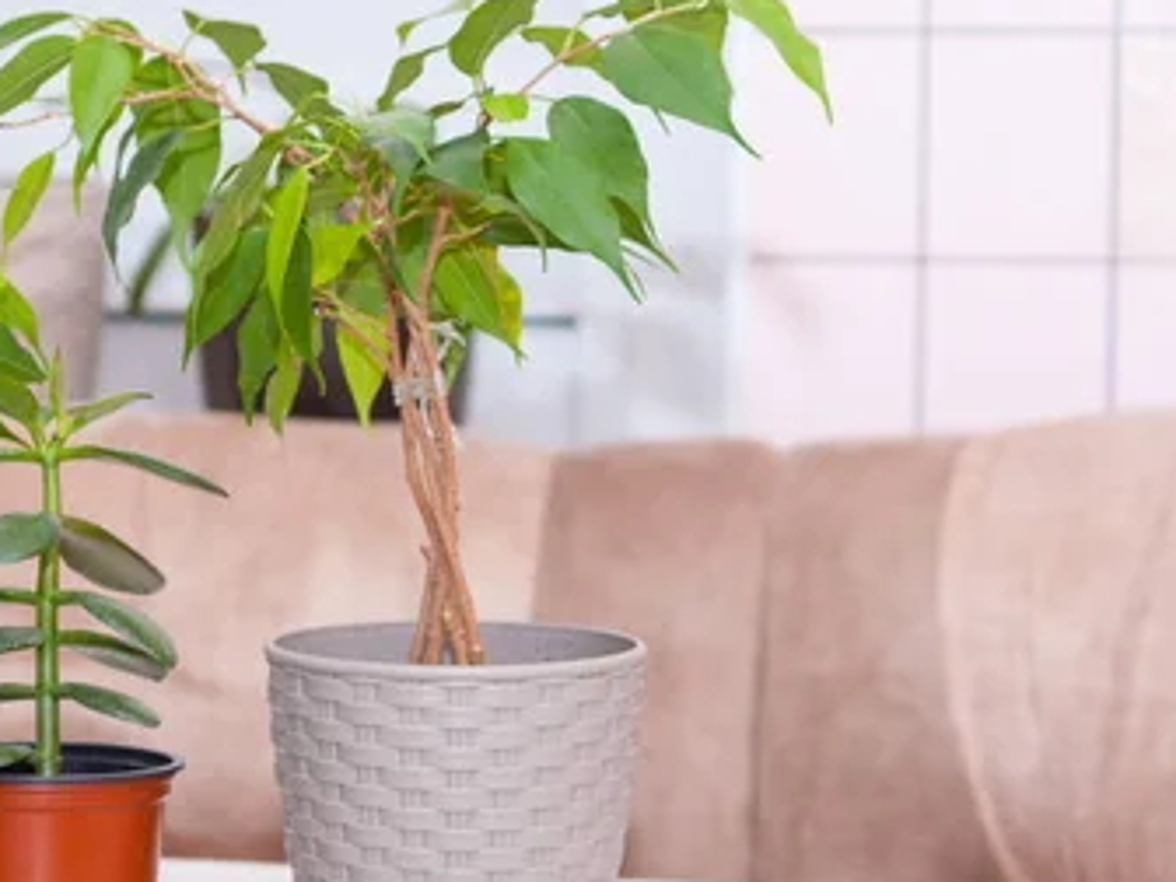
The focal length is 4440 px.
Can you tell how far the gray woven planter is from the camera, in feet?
approx. 5.4 ft
